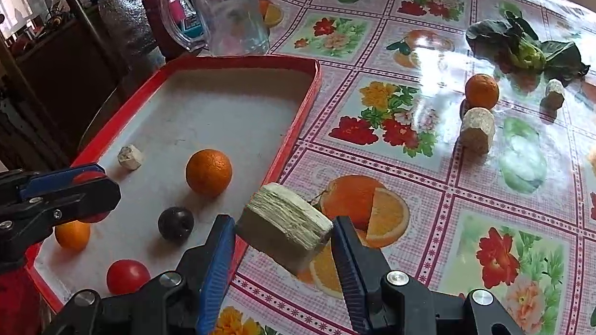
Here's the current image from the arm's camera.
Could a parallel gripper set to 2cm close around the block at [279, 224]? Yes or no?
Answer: No
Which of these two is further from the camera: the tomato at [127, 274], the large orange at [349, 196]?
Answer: The large orange
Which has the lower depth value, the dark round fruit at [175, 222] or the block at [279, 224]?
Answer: The block
